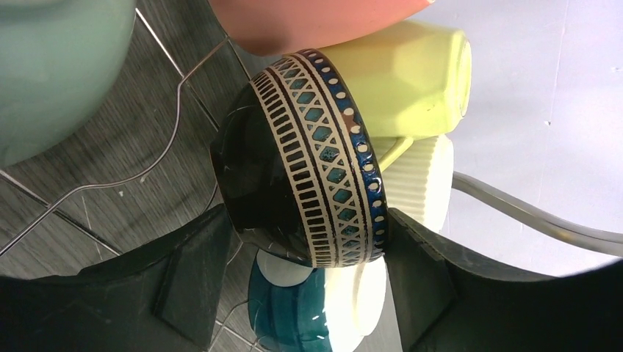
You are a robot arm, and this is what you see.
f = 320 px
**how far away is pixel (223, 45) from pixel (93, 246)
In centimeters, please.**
16.0

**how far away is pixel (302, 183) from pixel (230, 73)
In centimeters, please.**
16.1

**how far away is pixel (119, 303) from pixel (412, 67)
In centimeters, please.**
16.7

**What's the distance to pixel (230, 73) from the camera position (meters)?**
0.243

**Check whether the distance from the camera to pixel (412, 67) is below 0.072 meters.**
no

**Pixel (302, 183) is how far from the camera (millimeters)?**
118

